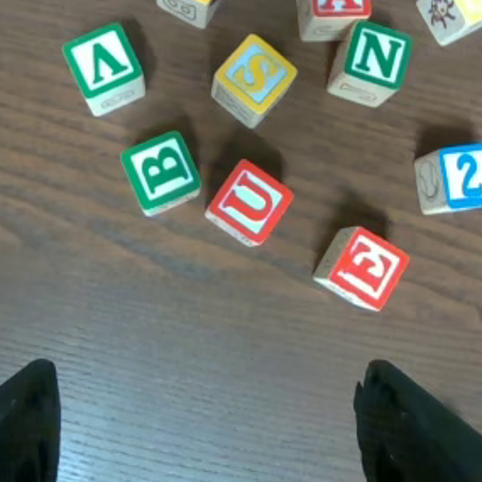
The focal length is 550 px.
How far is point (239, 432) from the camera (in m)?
0.27
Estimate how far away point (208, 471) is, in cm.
26.9
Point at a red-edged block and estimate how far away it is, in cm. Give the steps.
Position in the image: (254, 198)
Edges: (230, 234), (268, 176)
Apparent size = sqrt((268 - 230)**2 + (234 - 176)**2) = 69 px
Real size ~ 3.2 cm
Distance from the camera = focal length * real size / apparent size = 550 * 3.2 / 69 = 25.5 cm
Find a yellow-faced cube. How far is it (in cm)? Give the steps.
Position in the image: (257, 73)
Edges: (227, 59), (277, 102)
Apparent size = sqrt((277 - 227)**2 + (102 - 59)**2) = 66 px
Real size ~ 3.2 cm
Distance from the camera = focal length * real size / apparent size = 550 * 3.2 / 66 = 26.7 cm
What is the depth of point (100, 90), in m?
0.26
